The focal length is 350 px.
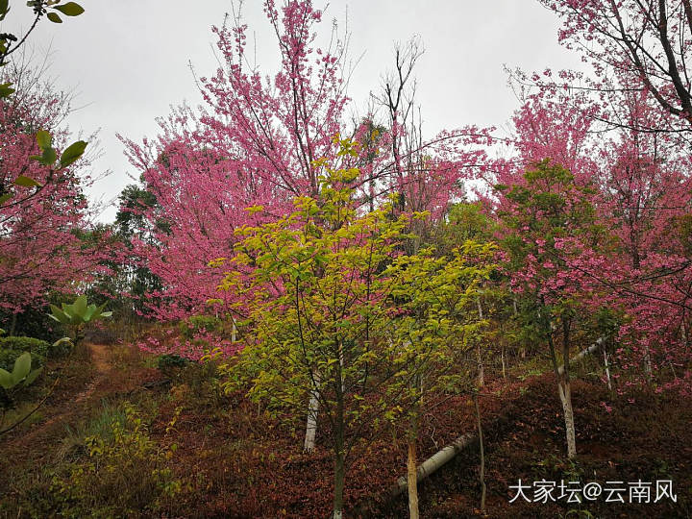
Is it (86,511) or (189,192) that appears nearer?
(86,511)

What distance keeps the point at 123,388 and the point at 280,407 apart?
423 cm

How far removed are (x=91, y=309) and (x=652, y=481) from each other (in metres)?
7.58

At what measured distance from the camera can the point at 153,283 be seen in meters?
18.6

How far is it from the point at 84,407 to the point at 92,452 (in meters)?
3.30

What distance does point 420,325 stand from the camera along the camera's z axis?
3561mm

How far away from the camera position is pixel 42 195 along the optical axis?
17.7ft

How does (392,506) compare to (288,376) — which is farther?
(392,506)

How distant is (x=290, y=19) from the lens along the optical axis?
4.98m

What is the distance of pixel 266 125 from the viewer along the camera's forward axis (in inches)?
210

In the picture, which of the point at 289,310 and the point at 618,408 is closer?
the point at 289,310

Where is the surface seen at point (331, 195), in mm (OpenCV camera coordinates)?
(-133, -572, 3170)

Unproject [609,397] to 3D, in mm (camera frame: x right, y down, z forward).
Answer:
(5580, 2917, 7492)

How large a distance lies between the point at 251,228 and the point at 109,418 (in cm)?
634

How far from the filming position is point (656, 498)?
16.5 ft

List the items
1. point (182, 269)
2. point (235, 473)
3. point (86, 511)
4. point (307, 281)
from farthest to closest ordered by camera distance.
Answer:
point (182, 269) → point (235, 473) → point (86, 511) → point (307, 281)

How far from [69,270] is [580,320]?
9226 millimetres

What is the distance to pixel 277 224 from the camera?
112 inches

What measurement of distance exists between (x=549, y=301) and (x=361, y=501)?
4.17 meters

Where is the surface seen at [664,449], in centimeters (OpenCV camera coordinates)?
(531, 316, 590)

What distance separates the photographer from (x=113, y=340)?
533 inches

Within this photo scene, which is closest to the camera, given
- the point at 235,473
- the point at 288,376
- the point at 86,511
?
the point at 288,376

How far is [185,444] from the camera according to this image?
243 inches
